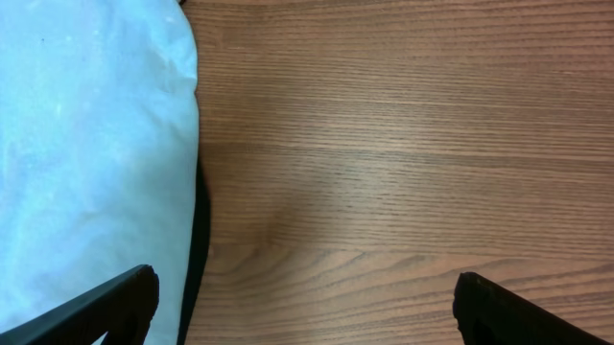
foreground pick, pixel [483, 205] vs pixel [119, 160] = Pixel [119, 160].
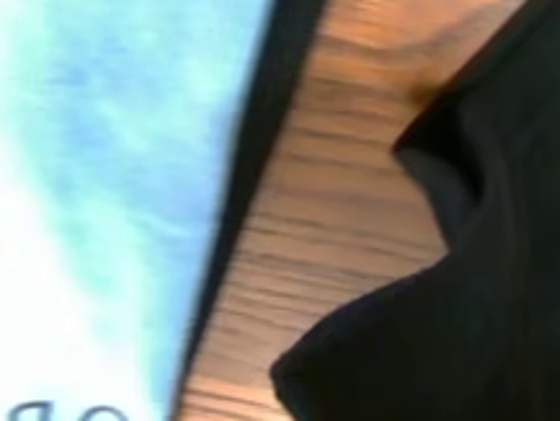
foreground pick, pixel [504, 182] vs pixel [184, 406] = Pixel [504, 182].
